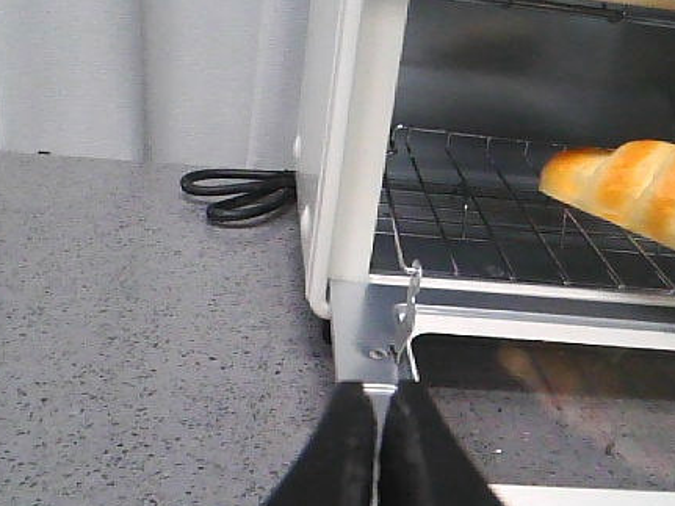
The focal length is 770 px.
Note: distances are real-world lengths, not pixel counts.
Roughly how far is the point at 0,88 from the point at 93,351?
0.292 m

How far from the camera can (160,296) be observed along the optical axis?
0.413m

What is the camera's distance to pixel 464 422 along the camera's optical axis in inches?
13.18

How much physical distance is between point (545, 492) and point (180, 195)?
36.5cm

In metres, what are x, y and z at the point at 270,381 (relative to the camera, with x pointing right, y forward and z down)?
(-0.030, 0.352, 0.057)

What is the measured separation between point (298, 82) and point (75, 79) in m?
0.160

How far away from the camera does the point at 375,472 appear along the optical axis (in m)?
0.091

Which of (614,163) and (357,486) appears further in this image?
(614,163)

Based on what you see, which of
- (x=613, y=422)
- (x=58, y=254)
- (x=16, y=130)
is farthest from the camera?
(x=16, y=130)

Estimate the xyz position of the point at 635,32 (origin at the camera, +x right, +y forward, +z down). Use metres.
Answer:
(0.198, 0.499, -0.147)

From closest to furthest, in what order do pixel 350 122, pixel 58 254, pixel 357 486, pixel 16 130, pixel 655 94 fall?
pixel 357 486
pixel 350 122
pixel 58 254
pixel 655 94
pixel 16 130

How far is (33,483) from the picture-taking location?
0.285m

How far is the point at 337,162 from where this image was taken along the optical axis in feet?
1.043

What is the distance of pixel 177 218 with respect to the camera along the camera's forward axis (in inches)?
19.93

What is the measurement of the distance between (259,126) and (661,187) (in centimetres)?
33.9

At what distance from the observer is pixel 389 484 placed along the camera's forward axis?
9.0cm

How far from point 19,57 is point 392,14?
363 millimetres

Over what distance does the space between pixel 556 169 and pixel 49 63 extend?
0.381 m

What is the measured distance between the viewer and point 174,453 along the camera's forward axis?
0.305 metres

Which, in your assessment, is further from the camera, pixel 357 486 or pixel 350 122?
pixel 350 122

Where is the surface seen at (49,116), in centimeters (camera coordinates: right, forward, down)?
(-21.1, 58.1, -10.1)

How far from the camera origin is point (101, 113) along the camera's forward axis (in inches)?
23.00

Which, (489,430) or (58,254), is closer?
(489,430)
